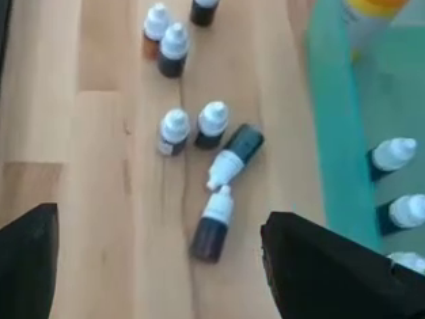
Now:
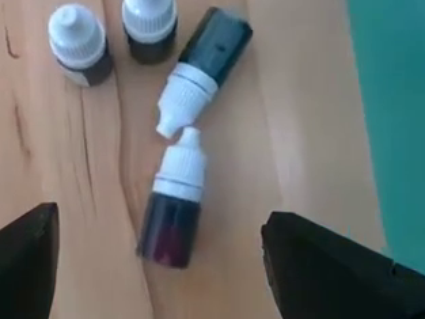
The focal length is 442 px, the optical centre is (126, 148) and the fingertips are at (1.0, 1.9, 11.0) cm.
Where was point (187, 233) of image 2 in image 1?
[219, 242]
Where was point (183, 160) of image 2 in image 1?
[221, 201]
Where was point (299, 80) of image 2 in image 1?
[289, 171]
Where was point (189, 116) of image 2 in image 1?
[226, 179]
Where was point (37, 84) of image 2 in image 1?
[139, 150]
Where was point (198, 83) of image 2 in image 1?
[233, 161]
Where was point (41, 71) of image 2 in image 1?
[143, 144]
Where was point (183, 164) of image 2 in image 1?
[220, 203]
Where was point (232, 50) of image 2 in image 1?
[253, 147]
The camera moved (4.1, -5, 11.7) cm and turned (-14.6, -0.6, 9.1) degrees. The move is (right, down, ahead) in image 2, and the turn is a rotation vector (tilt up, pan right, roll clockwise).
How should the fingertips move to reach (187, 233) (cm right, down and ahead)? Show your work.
Match in image 1: (219, 242)
Lens distortion: small
With the camera's turn undone = (219, 242) rotated by (14.6, 0.6, -9.1) degrees = (227, 113)
Shift in y = 113 - 233 = -120 px
Pixels from centre = 113 - 148 = -35 px
Depth = (focal length × move down - pixels from centre × move ahead) / shift = (442 × (-5) - (-35) × 11.7) / (-120) = (-2210 - (-409.5)) / (-120) = -1800.5 / (-120) = 15.0 cm
Right of the camera = (x - centre x) × depth / focal length = (187 - 126) × 15.0 / 442 = 2.1 cm
Down from the camera = (y - centre y) × depth / focal length = (233 - 148) × 15.0 / 442 = 2.9 cm
Offset = (right, down, depth) - fingertips = (2.1, 2.9, 15.0) - (1.0, 1.9, 11.0) = (1.1, 1.0, 4.0) cm
Between the fingers? no
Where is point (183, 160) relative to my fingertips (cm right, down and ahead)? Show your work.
Match in image 1: (221, 201)
Lens distortion: small
With the camera's turn undone = (221, 201) rotated by (14.6, 0.6, -9.1) degrees = (225, 72)
Shift in y = 72 - 160 = -88 px
Pixels from centre = 72 - 148 = -76 px
Depth = (focal length × move down - pixels from centre × move ahead) / shift = (442 × (-5) - (-76) × 11.7) / (-88) = (-2210 - (-889.2)) / (-88) = -1320.8 / (-88) = 15.0 cm
Right of the camera = (x - centre x) × depth / focal length = (183 - 126) × 15.0 / 442 = 1.9 cm
Down from the camera = (y - centre y) × depth / focal length = (160 - 148) × 15.0 / 442 = 0.4 cm
Offset = (right, down, depth) - fingertips = (1.9, 0.4, 15.0) - (1.0, 1.9, 11.0) = (0.9, -1.5, 4.0) cm
Between the fingers? no
